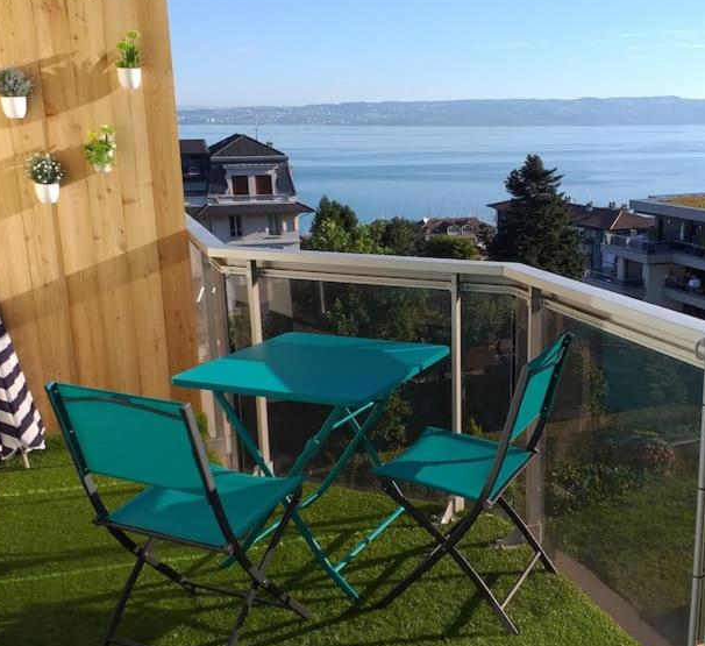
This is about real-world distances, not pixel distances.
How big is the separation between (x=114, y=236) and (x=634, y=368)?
2.98 m

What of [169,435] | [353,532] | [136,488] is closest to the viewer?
[169,435]

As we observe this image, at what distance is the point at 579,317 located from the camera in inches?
95.7

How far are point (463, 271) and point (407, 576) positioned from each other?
3.51 feet

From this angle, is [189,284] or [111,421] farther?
[189,284]

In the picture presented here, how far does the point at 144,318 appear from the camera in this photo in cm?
440

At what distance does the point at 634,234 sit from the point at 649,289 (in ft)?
14.9

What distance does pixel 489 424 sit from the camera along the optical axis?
2.94 metres

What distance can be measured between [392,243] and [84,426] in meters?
39.8

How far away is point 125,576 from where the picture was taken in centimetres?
285

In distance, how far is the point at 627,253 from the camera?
53.5 metres

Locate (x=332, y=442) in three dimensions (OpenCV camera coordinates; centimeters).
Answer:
(-8, 47, 314)

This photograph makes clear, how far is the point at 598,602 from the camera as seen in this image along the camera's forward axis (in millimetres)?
2467

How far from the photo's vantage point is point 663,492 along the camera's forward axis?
213 centimetres

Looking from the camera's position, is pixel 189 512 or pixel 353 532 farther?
pixel 353 532

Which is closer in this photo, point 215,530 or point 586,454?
point 215,530

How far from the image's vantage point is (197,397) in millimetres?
4560

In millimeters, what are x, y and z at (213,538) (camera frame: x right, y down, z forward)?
(-354, 549, 2035)

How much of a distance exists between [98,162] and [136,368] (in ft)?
3.71

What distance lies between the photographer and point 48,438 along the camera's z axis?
14.1ft

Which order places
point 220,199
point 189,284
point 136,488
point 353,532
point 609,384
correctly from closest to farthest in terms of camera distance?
1. point 609,384
2. point 353,532
3. point 136,488
4. point 189,284
5. point 220,199

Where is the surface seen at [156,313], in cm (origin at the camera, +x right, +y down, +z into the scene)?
(-108, -5, 441)

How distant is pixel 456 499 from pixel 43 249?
8.23ft
